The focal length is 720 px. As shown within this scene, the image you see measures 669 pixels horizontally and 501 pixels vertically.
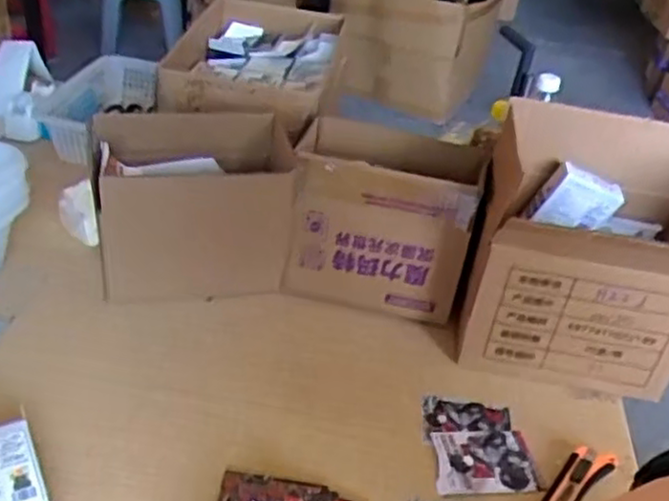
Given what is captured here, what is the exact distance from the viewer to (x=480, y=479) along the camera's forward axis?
28.01 inches

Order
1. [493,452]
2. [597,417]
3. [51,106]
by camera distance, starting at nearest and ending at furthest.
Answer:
[493,452], [597,417], [51,106]

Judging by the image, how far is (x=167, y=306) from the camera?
0.876m

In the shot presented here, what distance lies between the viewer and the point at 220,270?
2.828ft

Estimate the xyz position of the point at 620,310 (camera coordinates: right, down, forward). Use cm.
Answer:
(30.7, 6.4, 77.0)

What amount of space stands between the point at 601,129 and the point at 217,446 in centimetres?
56.1

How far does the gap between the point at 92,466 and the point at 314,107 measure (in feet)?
1.625

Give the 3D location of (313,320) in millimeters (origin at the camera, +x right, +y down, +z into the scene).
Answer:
(-25, 86, 881)

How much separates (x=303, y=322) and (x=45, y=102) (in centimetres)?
67.7

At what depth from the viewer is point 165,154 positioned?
2.861 feet

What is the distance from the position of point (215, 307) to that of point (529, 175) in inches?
16.57

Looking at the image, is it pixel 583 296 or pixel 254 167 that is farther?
pixel 254 167

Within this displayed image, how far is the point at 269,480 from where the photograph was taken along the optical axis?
67.2cm

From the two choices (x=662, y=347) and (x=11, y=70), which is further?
(x=11, y=70)

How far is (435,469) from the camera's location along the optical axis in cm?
72.3

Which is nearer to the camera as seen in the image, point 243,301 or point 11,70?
point 243,301

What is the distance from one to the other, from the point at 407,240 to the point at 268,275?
178 millimetres

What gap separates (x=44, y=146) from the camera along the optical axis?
113.1 centimetres

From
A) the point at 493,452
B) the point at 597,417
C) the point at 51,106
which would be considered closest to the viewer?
the point at 493,452

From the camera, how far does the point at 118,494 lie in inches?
26.00

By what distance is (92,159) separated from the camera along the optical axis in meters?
0.802

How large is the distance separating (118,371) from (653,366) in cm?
58.9

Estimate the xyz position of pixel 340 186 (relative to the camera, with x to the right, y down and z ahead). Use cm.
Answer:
(0.7, -7.2, 81.0)
